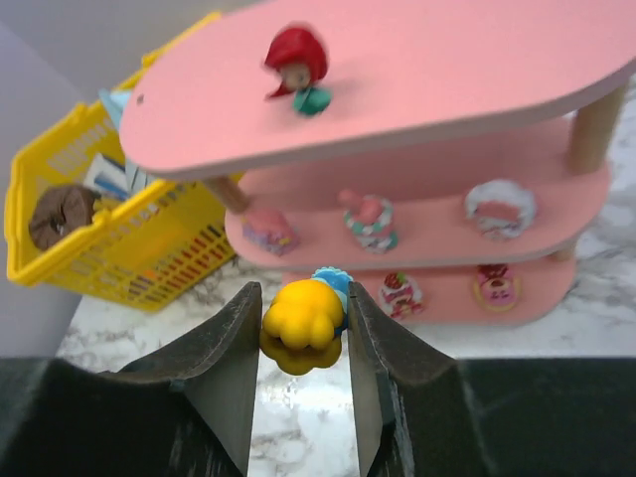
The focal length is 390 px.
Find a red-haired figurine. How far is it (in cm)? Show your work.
Location: (296, 57)
Edges: (293, 25), (301, 114)
Size in the image = √((301 - 293)² + (114 - 25)²) = 89 px
Physical size ≈ 5.3 cm
Distance = focal length · physical size / size in the image = 390 · 5.3 / 89 = 23.2 cm
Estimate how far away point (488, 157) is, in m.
0.386
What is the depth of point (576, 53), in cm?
20.2
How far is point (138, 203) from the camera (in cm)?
49.4
